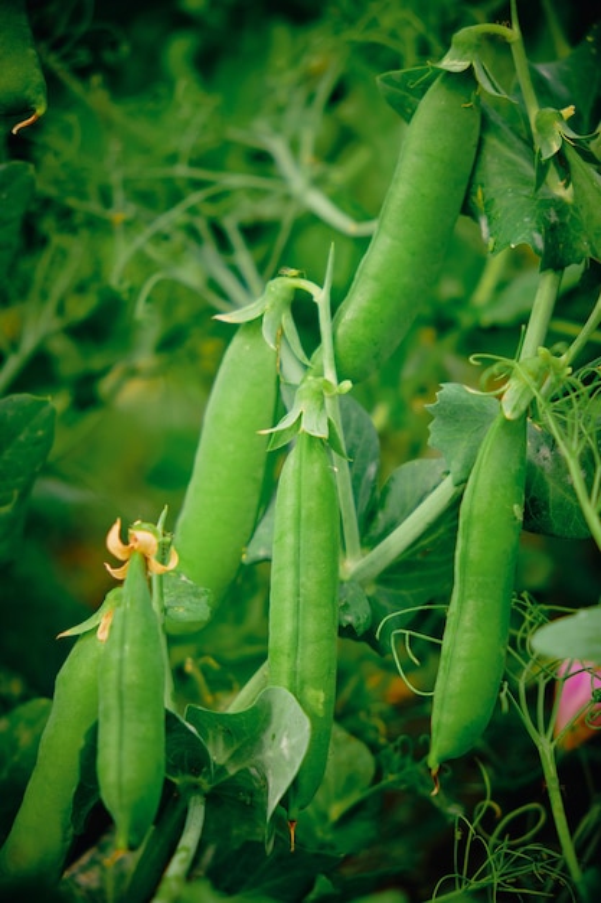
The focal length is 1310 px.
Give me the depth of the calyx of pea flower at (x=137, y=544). 25.1 cm.
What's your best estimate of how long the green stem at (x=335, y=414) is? 6.7 cm.
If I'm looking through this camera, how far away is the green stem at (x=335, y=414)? 27.0 cm.
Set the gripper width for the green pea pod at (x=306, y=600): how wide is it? 1.2 cm.
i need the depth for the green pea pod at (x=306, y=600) 25.5 cm.
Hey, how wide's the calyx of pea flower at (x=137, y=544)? 1.4 cm.
